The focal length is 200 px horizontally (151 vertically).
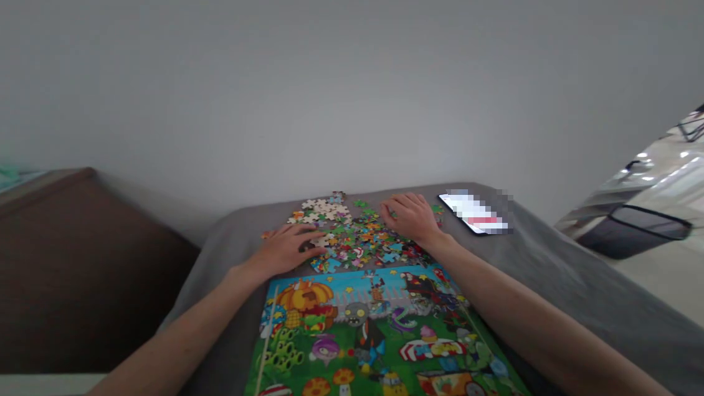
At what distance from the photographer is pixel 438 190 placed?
0.523 meters

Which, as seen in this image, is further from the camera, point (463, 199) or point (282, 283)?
point (463, 199)

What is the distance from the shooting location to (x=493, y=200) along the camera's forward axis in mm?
476

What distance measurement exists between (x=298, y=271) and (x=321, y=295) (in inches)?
2.70

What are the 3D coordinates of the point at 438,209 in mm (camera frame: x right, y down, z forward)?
(198, 35, 465)

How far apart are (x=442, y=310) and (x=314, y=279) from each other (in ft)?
0.647

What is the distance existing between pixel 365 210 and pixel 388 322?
275 mm

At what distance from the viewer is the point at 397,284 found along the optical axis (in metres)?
0.318

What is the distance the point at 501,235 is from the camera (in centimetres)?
39.3

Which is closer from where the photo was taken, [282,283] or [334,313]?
[334,313]

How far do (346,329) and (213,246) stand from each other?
31.8cm

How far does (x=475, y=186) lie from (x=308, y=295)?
0.487 metres

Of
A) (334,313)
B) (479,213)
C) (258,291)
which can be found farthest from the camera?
(479,213)

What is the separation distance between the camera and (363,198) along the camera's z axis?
1.684 ft

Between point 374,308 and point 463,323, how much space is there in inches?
4.58

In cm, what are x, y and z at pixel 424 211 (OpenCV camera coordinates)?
(12.8, 3.2, 35.6)

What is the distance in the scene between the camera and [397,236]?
1.302 ft

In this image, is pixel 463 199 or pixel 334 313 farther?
pixel 463 199

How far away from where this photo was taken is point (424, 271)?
0.337 m

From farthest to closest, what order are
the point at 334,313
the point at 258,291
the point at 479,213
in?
1. the point at 479,213
2. the point at 258,291
3. the point at 334,313

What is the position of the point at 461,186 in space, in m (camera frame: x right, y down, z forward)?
(0.275, -0.038, 0.513)

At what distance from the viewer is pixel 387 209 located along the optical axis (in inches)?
14.74

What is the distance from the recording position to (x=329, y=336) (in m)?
0.254
